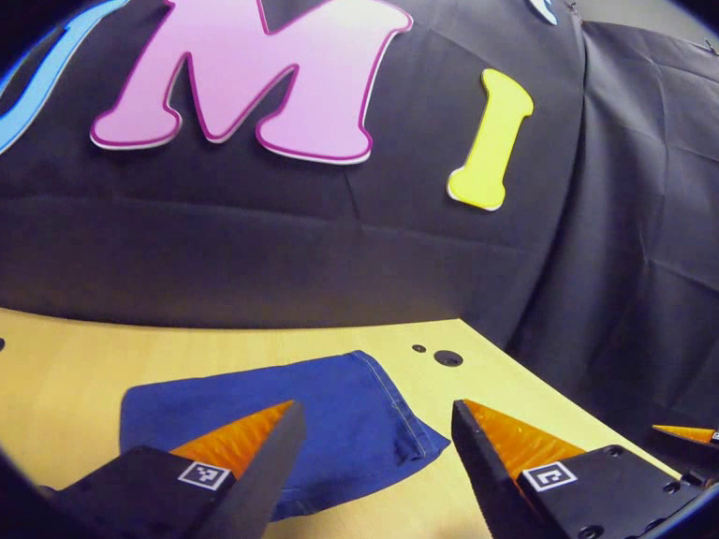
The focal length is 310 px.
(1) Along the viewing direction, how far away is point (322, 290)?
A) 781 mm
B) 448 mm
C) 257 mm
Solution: B
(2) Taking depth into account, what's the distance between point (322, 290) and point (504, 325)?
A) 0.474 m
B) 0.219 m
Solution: A
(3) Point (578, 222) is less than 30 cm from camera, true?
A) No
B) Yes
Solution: A
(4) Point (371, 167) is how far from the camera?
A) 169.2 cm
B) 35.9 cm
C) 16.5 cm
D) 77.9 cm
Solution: B
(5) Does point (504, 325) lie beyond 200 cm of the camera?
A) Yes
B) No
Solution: B
